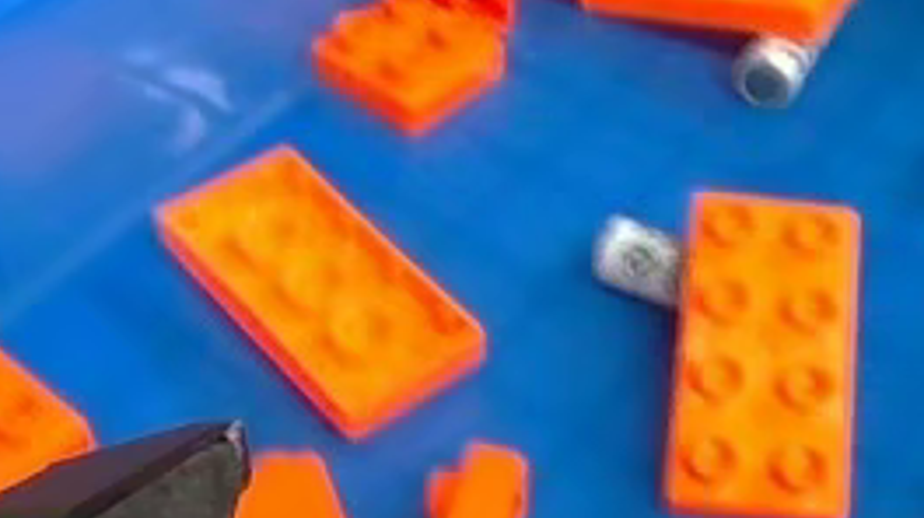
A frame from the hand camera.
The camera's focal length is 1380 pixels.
Turn this photo 90° to the right: does the small grey cylindrical battery @ (775,64) end up below or above the orange two-by-four brick @ (306,274)?

Below.

Suppose the robot is aiming for the small grey cylindrical battery @ (775,64) but is positioned above the orange two-by-four brick @ (306,274) by mistake. To fix this, should it move left or right?

Right.

Suppose the photo is turned upside down. Does the small grey cylindrical battery @ (775,64) end up nearer the top than the orange two-by-four brick @ (306,274)?

No.

